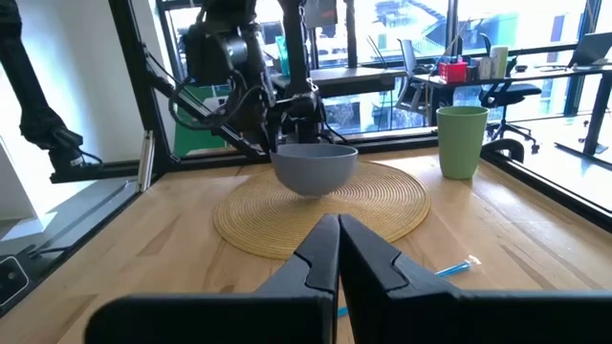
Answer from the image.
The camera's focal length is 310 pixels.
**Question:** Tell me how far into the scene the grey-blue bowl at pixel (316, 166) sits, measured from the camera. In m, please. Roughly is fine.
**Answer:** 0.46 m.

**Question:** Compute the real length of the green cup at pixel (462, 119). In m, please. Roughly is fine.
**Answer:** 0.14 m.

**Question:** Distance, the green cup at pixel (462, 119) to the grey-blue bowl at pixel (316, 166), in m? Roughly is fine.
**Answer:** 0.27 m.

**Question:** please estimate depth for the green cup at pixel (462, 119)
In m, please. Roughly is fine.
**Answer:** 0.52 m.

